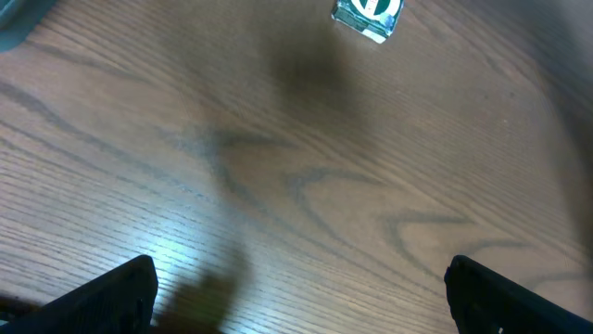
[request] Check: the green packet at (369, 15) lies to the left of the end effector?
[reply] nope
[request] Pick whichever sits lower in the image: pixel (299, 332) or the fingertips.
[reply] Pixel (299, 332) is lower in the image.
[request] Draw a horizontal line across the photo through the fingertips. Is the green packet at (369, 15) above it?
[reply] Yep.
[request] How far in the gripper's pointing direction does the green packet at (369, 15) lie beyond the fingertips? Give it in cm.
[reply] Something like 25.5 cm.
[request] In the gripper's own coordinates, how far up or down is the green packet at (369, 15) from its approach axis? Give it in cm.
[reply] Move the gripper 7.7 cm up.
